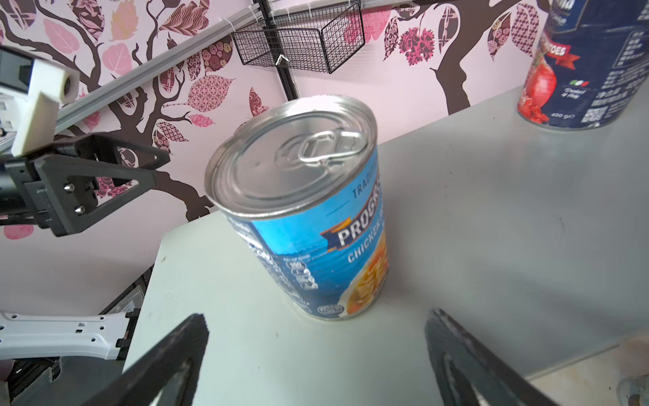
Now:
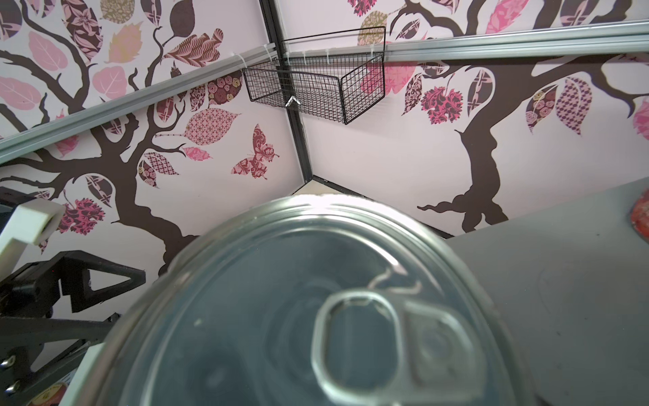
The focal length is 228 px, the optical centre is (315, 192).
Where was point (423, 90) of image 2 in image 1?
[399, 33]
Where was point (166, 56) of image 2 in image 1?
[161, 28]
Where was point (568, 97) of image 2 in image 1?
[520, 23]
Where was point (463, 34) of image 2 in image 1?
out of view
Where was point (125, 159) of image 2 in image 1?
[141, 130]
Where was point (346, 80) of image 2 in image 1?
[326, 30]
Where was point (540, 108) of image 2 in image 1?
[498, 36]
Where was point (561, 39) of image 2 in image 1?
out of view
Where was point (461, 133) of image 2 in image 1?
[436, 70]
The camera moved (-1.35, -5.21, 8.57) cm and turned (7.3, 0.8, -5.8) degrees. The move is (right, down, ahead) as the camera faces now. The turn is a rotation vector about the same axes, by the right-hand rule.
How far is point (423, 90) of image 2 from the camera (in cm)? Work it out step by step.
In image 1: (399, 33)
Lens distortion: small, but non-square pixels can throw off triangulation
Estimated depth ≈ 50.5 cm
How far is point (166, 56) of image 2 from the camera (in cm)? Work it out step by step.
In image 1: (161, 28)
Lens distortion: small, but non-square pixels can throw off triangulation
Estimated depth ≈ 53.6 cm
